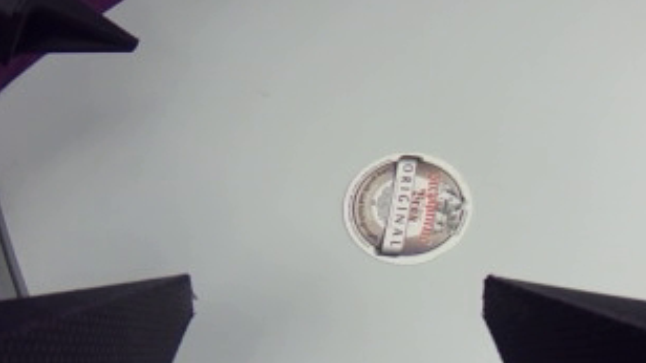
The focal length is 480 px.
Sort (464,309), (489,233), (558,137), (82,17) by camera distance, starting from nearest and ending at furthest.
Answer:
(82,17)
(464,309)
(489,233)
(558,137)

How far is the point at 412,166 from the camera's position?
39.0 centimetres

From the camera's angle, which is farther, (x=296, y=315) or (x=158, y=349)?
(x=296, y=315)

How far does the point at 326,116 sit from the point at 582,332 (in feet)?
1.266

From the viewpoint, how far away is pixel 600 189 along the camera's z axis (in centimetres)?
34.0

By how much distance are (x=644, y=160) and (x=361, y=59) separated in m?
0.293

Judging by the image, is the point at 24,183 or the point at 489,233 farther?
the point at 24,183

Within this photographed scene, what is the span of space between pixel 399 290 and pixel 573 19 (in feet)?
1.171

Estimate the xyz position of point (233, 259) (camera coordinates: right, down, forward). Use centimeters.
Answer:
(-7.2, 6.3, 38.0)

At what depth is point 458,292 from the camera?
325 millimetres

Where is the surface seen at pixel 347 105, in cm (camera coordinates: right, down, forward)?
(2.2, -7.1, 44.5)

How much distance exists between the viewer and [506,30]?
0.461 metres

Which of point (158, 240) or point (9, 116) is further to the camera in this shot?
point (9, 116)

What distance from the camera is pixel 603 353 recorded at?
63 mm

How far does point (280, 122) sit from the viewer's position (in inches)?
17.79

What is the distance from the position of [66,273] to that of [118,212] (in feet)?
0.265

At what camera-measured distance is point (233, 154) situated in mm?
443

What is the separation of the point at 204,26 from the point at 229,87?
138 millimetres

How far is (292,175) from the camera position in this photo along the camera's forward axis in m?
0.413

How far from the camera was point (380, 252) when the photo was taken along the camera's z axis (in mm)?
355

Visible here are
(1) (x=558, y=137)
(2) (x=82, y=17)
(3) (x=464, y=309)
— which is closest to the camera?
(2) (x=82, y=17)

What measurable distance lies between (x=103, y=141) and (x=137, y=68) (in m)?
0.118

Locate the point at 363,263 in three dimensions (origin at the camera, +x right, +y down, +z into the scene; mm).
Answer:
(30, 61, 353)
